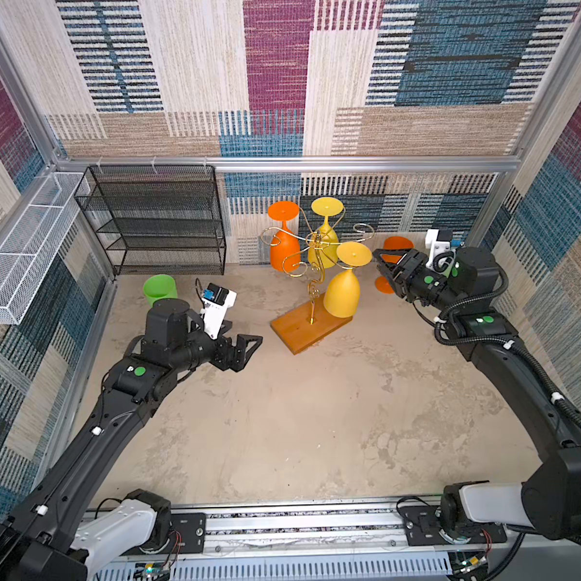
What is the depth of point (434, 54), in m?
0.798
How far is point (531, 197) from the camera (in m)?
0.949
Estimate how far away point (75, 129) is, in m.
0.899
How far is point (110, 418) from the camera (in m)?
0.476
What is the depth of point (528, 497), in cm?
47.2
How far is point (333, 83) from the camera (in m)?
0.839
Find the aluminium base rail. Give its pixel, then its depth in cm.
(350, 543), 73.9 cm
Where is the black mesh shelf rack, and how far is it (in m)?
(151, 220), 1.130 m
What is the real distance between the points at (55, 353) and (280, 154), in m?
0.786
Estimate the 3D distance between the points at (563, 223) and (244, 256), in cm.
86.5
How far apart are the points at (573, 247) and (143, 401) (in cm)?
93.9
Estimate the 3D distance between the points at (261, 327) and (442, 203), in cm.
66.9
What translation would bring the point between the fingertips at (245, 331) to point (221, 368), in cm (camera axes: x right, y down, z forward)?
-3.5, 5.7, -8.9
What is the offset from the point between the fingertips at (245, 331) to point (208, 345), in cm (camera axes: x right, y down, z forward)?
-5.5, 1.5, -10.3
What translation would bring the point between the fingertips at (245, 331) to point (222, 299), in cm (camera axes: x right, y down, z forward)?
-3.2, -6.4, -10.3
